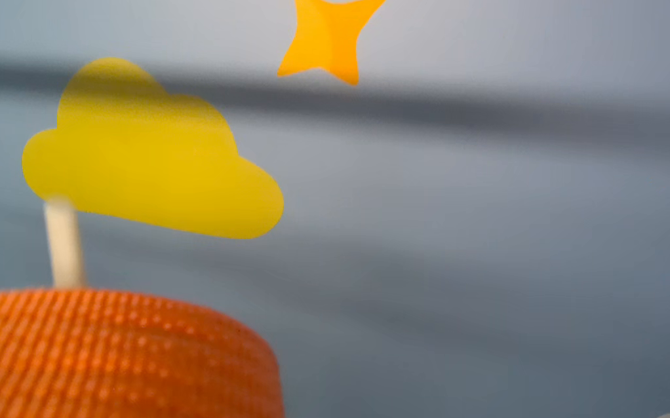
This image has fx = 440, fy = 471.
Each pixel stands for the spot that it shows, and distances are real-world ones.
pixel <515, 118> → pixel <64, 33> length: 34.8 cm
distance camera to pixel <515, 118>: 32.6 cm
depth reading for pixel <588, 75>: 31.6 cm
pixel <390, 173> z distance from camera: 34.5 cm
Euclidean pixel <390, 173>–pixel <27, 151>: 32.9 cm
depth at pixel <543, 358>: 36.5 cm
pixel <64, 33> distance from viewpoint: 34.1 cm
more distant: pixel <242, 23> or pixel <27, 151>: Pixel <27, 151>
